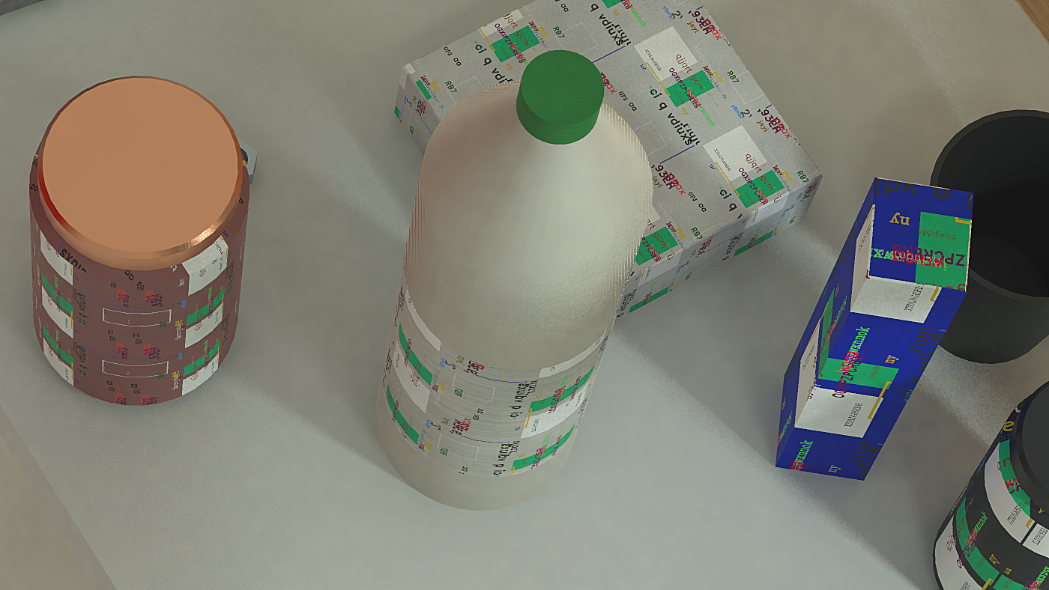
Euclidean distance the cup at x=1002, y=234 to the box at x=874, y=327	0.21 m
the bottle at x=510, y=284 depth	1.32 m
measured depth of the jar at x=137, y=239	1.40 m
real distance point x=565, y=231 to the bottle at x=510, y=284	0.03 m
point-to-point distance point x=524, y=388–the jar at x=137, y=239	0.16 m
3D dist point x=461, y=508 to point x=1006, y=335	0.25 m
